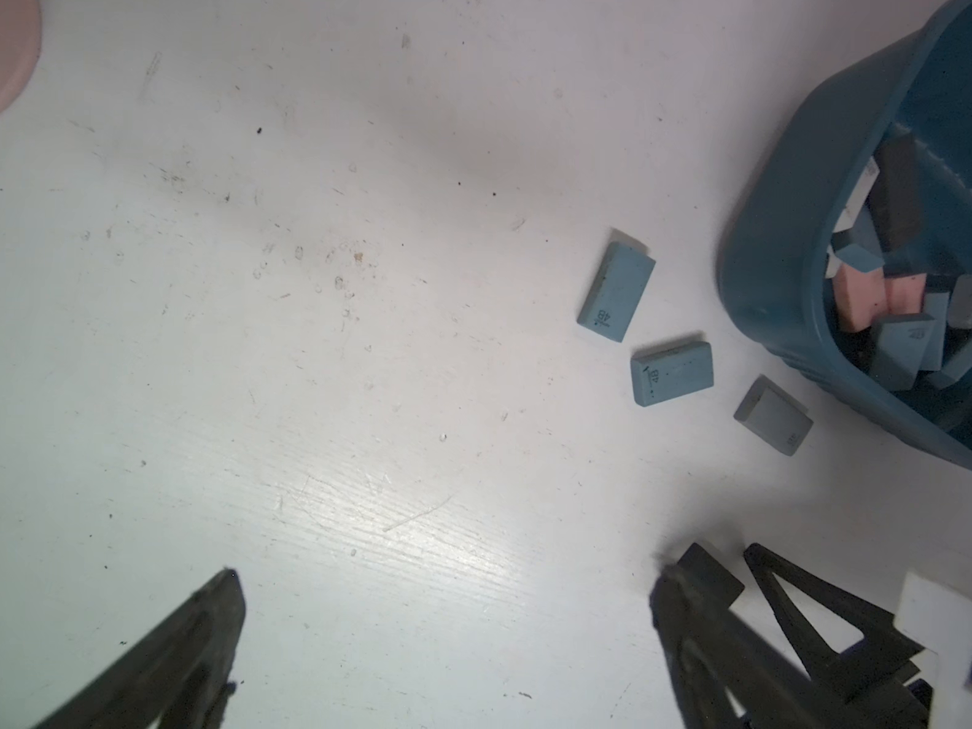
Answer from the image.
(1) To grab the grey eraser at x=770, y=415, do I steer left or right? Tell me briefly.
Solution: Right!
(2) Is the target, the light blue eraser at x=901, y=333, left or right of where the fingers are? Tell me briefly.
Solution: Right, as far as I can tell.
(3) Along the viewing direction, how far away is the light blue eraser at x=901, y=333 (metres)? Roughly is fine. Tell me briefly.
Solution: It's about 0.24 meters away.
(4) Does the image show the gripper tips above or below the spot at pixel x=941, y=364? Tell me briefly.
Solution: The gripper tips appear below the spot at pixel x=941, y=364 in the image.
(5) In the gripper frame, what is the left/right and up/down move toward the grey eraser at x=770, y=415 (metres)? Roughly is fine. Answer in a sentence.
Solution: Move the gripper 0.19 meters to the right and 0.05 meters down.
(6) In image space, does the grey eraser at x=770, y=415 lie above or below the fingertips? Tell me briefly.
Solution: The grey eraser at x=770, y=415 appears above the fingertips in the picture.
